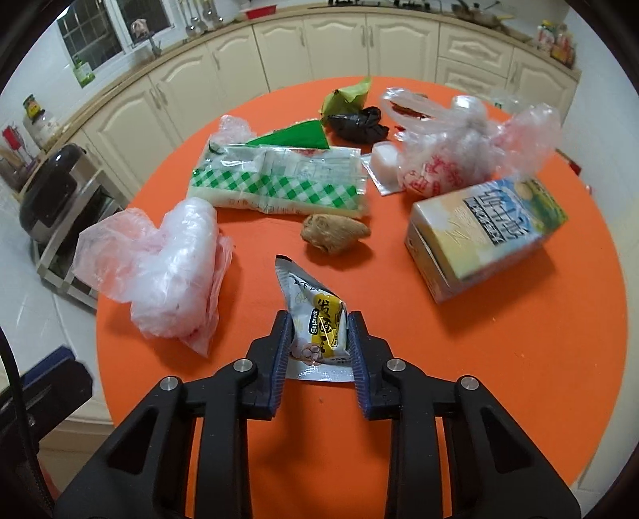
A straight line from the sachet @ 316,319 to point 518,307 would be 125 millimetres long.
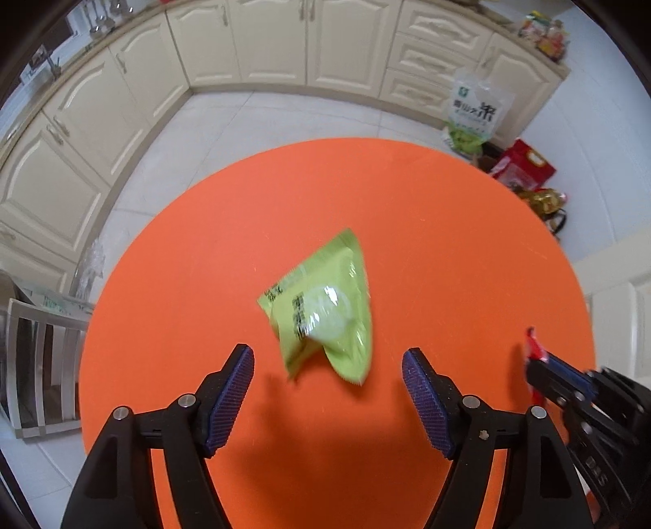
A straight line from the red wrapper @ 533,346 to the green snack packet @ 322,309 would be 159 millimetres long.
